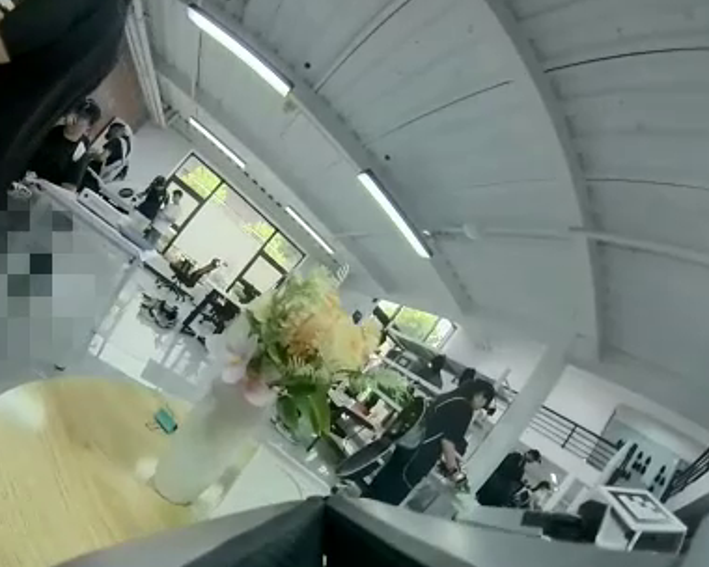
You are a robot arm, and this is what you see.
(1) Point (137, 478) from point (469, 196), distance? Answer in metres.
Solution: Roughly 2.97 m.
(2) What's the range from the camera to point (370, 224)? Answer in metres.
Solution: Roughly 4.37 m.
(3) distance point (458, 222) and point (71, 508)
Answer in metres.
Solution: Roughly 3.34 m.
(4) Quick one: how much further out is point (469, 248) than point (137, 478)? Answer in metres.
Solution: Roughly 3.05 m.
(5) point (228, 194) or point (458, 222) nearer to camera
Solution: Point (458, 222).
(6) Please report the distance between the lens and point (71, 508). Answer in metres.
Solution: Roughly 0.12 m.
